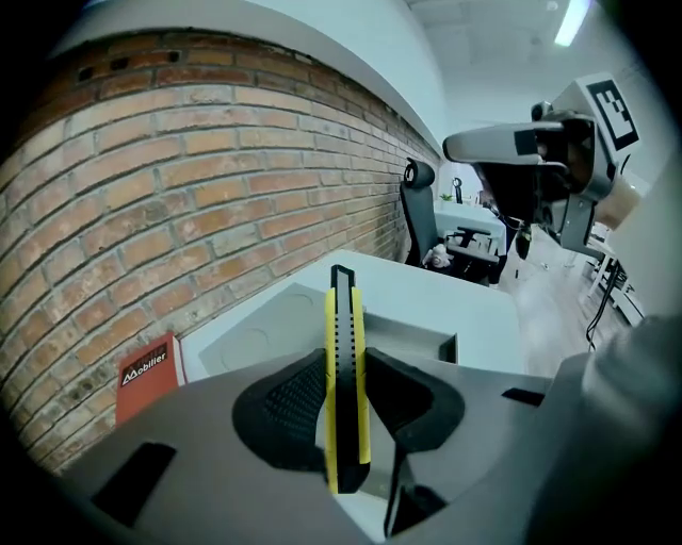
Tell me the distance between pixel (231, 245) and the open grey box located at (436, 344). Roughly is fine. Roughly 46 centimeters in a straight line.
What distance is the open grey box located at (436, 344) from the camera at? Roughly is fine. Roughly 23 centimeters from the viewpoint.
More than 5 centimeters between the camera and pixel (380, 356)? Yes
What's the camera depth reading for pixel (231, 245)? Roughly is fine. Its depth is about 33 centimeters.
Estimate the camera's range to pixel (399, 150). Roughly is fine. Roughly 84 centimeters from the viewpoint.
